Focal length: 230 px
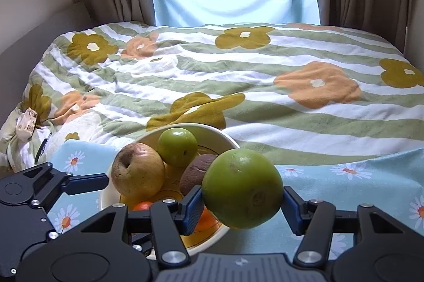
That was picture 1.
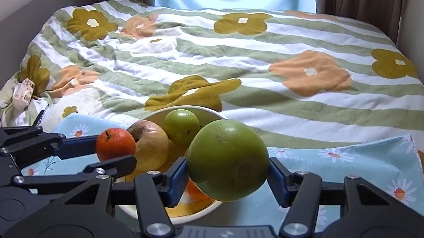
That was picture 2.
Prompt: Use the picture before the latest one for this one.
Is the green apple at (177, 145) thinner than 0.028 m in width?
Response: no

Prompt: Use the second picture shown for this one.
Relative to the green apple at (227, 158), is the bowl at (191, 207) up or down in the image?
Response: down

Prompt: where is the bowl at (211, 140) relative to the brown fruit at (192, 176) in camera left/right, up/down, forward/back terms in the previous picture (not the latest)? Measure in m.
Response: 0.015 m to the right; 0.041 m up; 0.060 m forward

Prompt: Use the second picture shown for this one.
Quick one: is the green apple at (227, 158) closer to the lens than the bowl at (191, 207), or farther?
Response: closer

